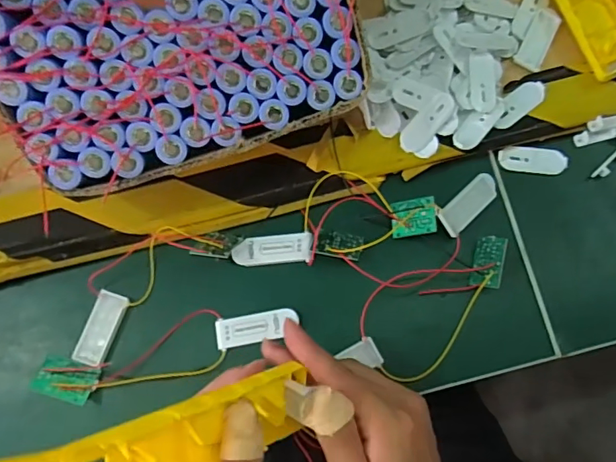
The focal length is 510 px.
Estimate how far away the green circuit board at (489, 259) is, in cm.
35.9
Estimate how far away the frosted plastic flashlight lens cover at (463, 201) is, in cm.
36.9
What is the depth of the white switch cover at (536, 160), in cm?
38.7
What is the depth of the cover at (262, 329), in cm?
35.8
